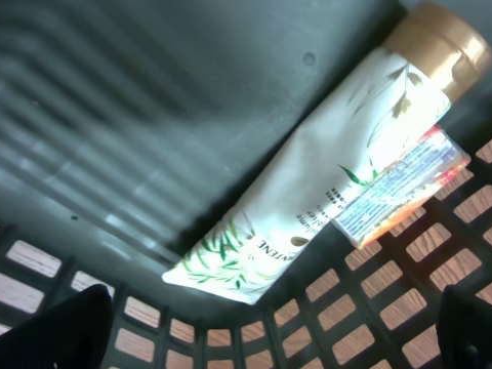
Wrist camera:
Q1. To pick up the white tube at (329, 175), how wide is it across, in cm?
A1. 5.2cm

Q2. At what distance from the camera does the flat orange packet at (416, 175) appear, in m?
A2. 0.180m

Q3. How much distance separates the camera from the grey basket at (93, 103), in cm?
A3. 17.4cm

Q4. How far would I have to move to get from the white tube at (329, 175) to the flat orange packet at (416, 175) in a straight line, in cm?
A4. 4.8cm

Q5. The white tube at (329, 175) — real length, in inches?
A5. 8.2in

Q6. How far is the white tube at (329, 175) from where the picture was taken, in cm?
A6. 17.6cm

